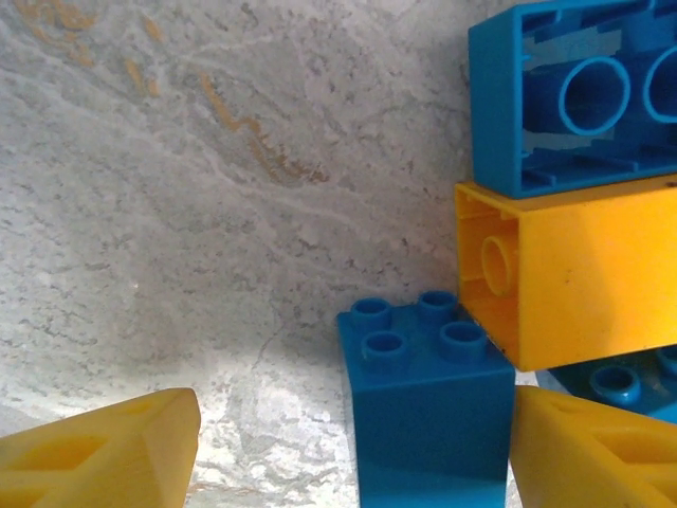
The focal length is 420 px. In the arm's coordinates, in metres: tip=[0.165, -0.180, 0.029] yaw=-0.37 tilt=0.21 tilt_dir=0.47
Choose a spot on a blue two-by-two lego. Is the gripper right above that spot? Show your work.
Blue two-by-two lego: pixel (428, 402)
Going straight down, the gripper lands at: (349, 410)
Error right in the picture ≈ 0.013 m
Error up in the picture ≈ 0.011 m
Picture right, in the arm's axes = (cos(yaw), sin(yaw)) = (cos(-0.37), sin(-0.37)) = (0.932, -0.362)
Picture up, in the arm's axes = (-sin(yaw), cos(yaw)) = (0.362, 0.932)
Move = error right × picture right + error up × picture up = 0.013 × (0.932, -0.362) + 0.011 × (0.362, 0.932) = (0.016, 0.006) m
Target = tip + move = (0.165, -0.180) + (0.016, 0.006) = (0.181, -0.174) m
Length of the move = √(0.016² + 0.006²) = 0.017 m
Lined up (within 0.02 m)? 0.017 < 0.02, so yes
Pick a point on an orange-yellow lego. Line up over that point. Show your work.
Orange-yellow lego: pixel (571, 275)
Going straight down, the gripper lands at: (349, 410)
Error right in the picture ≈ 0.037 m
Error up in the picture ≈ 0.035 m
Picture right, in the arm's axes = (cos(yaw), sin(yaw)) = (cos(-0.37), sin(-0.37)) = (0.932, -0.362)
Picture up, in the arm's axes = (-sin(yaw), cos(yaw)) = (0.362, 0.932)
Move = error right × picture right + error up × picture up = 0.037 × (0.932, -0.362) + 0.035 × (0.362, 0.932) = (0.047, 0.019) m
Target = tip + move = (0.165, -0.180) + (0.047, 0.019) = (0.212, -0.161) m
Length of the move = √(0.047² + 0.019²) = 0.051 m
Lined up before the move (within 0.02 m)? 0.051 ≥ 0.02, so no
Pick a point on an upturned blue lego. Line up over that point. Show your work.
Upturned blue lego: pixel (577, 96)
Going straight down, the gripper lands at: (349, 410)
Error right in the picture ≈ 0.044 m
Error up in the picture ≈ 0.066 m
Picture right, in the arm's axes = (cos(yaw), sin(yaw)) = (cos(-0.37), sin(-0.37)) = (0.932, -0.362)
Picture up, in the arm's axes = (-sin(yaw), cos(yaw)) = (0.362, 0.932)
Move = error right × picture right + error up × picture up = 0.044 × (0.932, -0.362) + 0.066 × (0.362, 0.932) = (0.065, 0.046) m
Target = tip + move = (0.165, -0.180) + (0.065, 0.046) = (0.230, -0.134) m
Length of the move = √(0.065² + 0.046²) = 0.080 m
Lined up before the move (within 0.02 m)? 0.080 ≥ 0.02, so no
